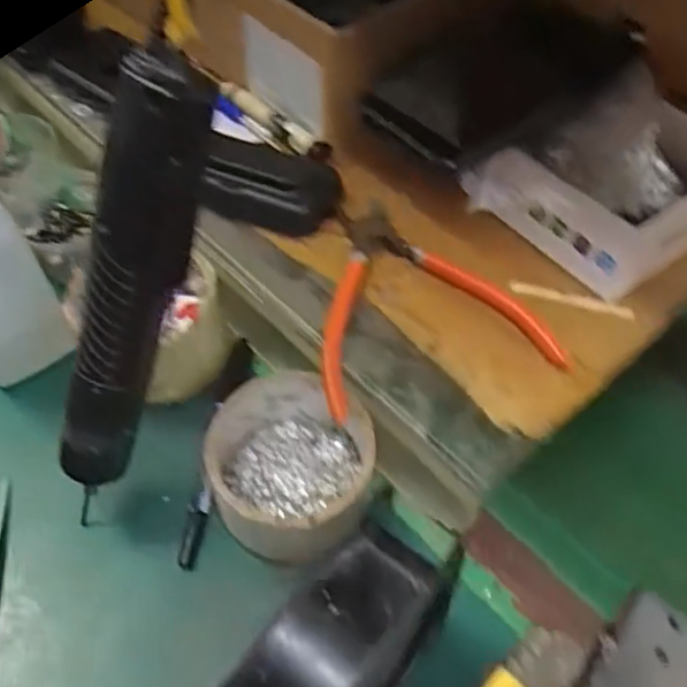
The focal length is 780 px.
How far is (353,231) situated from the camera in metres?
0.452

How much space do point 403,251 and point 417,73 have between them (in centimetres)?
18.9

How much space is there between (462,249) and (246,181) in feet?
0.423

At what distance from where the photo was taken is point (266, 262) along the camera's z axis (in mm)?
441

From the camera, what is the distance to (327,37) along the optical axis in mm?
417

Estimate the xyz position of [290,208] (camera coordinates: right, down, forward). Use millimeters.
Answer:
(-30, -78, 447)

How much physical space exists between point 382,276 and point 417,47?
0.614 feet

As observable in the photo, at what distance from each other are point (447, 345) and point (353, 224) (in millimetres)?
96

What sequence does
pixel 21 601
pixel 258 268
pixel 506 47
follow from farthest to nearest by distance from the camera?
pixel 506 47 → pixel 258 268 → pixel 21 601

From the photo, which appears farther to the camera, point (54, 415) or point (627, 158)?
point (54, 415)

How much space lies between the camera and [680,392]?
1.513ft

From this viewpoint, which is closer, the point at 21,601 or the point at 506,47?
the point at 21,601

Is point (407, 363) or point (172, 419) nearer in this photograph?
point (407, 363)

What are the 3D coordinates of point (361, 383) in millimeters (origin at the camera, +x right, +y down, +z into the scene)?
(9, 20, 392)

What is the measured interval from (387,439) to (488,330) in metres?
0.082

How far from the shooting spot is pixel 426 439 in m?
0.374

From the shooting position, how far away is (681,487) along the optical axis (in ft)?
1.444

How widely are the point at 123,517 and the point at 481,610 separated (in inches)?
7.51

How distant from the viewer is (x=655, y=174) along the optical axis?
421 millimetres

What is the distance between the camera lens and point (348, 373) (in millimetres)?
400

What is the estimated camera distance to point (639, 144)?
0.406 metres

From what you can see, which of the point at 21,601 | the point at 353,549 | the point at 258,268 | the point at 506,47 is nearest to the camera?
the point at 353,549

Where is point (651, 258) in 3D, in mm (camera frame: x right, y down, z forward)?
(165, -46, 415)
